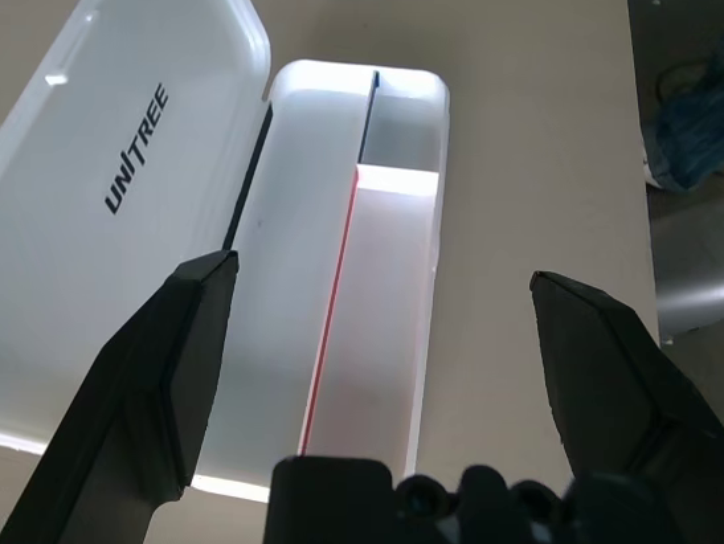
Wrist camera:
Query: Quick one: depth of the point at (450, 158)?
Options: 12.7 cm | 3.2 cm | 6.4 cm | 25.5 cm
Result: 25.5 cm
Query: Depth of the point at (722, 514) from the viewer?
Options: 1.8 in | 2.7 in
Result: 2.7 in
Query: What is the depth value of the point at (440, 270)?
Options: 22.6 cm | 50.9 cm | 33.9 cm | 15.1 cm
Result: 22.6 cm
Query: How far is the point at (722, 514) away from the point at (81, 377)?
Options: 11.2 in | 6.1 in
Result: 6.1 in
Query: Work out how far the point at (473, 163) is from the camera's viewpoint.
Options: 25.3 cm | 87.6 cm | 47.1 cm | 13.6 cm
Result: 25.3 cm
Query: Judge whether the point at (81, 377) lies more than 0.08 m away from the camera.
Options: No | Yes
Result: Yes
